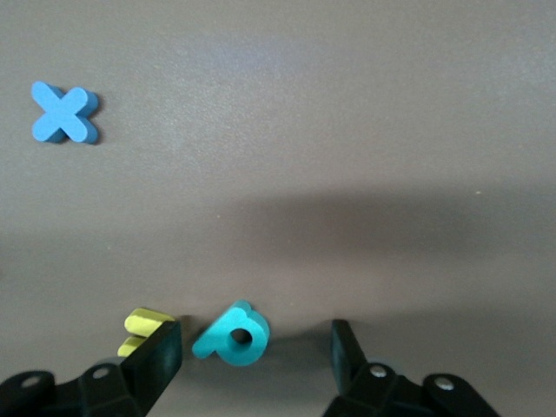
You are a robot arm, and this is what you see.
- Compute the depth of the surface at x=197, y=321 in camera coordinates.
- About 15 cm from the camera.
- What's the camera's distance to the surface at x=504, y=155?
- It's roughly 13 cm from the lens.
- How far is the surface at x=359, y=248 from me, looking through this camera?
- That's 14 cm.
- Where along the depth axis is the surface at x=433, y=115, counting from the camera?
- Looks like 13 cm.
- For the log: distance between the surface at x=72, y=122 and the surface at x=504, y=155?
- It comes to 18 cm.
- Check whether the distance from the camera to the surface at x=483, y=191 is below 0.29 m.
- Yes
